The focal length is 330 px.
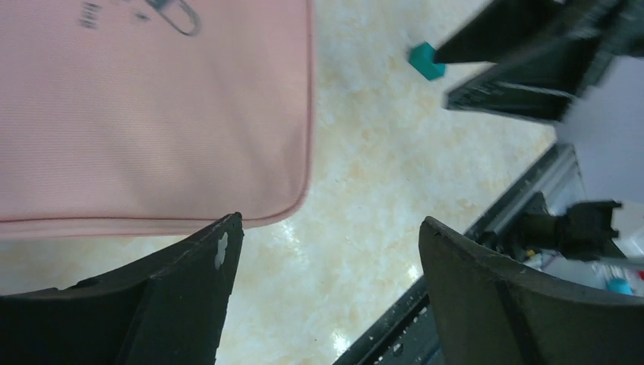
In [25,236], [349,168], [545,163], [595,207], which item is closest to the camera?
[25,236]

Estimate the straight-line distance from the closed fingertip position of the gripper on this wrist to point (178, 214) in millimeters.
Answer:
95

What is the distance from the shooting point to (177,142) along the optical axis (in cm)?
19.0

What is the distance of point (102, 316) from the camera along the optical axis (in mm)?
59

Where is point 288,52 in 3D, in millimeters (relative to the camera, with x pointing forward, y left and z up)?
(230, 27, 91)

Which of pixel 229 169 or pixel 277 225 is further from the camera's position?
pixel 277 225

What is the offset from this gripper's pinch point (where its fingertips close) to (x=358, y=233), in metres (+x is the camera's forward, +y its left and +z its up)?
(0.241, -0.037, -0.042)

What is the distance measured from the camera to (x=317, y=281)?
355 millimetres

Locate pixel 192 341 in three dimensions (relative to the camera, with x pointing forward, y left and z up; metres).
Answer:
(0.097, 0.040, -0.047)

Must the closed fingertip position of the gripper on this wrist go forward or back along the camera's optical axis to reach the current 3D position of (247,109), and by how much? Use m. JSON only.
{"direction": "forward", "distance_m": 0.063}

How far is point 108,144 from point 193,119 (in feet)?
0.151

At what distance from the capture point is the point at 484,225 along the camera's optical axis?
1.785 ft

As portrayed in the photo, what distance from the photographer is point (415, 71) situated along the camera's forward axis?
0.462m

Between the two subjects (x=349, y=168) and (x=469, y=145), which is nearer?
(x=349, y=168)

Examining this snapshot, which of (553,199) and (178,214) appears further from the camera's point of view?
(553,199)

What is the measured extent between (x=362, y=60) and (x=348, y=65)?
24mm

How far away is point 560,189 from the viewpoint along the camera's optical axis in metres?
0.708

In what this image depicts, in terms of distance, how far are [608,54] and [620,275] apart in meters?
0.899

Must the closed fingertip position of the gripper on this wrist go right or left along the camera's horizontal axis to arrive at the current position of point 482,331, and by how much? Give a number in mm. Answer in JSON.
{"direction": "right", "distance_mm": 41}

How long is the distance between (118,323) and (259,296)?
0.883 ft

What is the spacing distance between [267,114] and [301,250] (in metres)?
0.172

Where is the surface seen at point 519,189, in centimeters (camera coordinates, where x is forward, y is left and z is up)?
(61.5, -36.2, -1.4)

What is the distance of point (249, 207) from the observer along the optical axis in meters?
0.213

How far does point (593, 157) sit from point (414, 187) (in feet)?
1.868

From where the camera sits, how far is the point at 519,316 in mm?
70

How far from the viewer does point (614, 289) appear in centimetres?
80.1

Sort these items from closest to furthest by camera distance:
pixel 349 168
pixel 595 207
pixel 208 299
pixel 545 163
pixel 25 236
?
pixel 208 299
pixel 25 236
pixel 349 168
pixel 595 207
pixel 545 163
